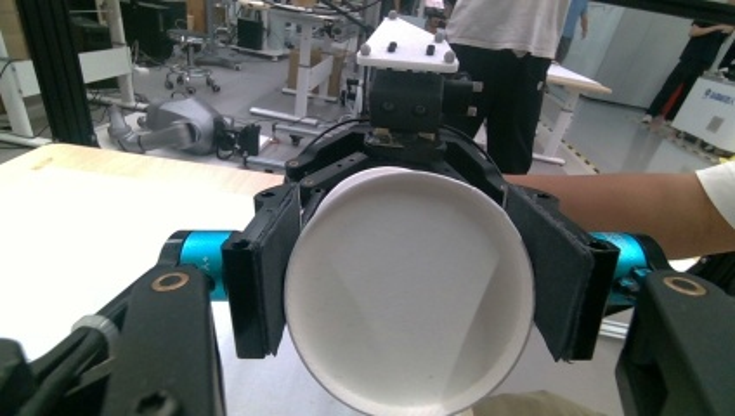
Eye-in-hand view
The camera sees the spot at (472, 364) at a depth of 8 cm.
The spot at (617, 21) is at a depth of 397 cm.
The Euclidean distance from the spot at (229, 39) to the spot at (451, 189) measures 537 cm.
Of the spot at (229, 39) and the spot at (451, 189), the one with the larger depth is the spot at (229, 39).
